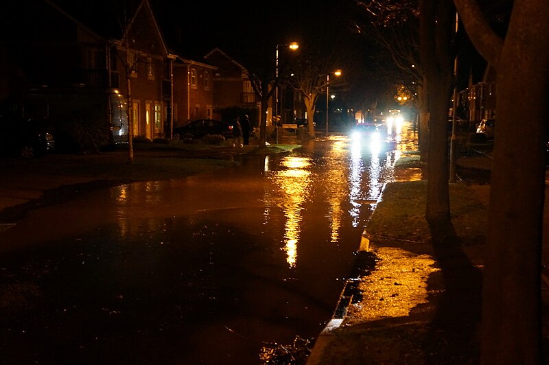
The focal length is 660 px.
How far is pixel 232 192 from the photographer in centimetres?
1686

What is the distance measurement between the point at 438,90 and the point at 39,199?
29.6 feet

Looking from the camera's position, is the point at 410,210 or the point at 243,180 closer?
the point at 410,210

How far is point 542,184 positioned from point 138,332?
3897 mm

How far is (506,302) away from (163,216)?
9.50 metres

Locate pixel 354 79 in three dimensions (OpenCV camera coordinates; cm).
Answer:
(902, -1158, 7431)

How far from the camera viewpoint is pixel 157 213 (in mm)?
13336

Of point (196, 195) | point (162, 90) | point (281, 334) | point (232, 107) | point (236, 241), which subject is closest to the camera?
point (281, 334)

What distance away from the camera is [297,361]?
18.4 ft

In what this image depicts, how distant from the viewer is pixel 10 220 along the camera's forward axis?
12.2 metres

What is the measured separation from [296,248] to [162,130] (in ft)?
117

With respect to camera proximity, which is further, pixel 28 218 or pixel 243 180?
pixel 243 180

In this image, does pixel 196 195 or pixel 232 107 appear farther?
pixel 232 107

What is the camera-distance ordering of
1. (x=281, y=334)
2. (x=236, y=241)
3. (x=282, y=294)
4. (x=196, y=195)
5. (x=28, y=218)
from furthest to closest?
(x=196, y=195), (x=28, y=218), (x=236, y=241), (x=282, y=294), (x=281, y=334)

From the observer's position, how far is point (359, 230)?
1177 cm

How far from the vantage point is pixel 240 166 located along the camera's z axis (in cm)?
2500

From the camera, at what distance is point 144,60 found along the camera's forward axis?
39844 millimetres

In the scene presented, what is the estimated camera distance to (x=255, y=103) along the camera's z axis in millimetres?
61625

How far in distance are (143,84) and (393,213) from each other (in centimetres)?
3096

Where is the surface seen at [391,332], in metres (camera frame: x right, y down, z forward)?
(1.01, 1.30, 5.71)

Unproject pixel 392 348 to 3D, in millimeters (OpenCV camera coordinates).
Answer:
(941, 1323, 5234)

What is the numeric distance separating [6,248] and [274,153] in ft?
78.4

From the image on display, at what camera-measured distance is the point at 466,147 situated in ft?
126
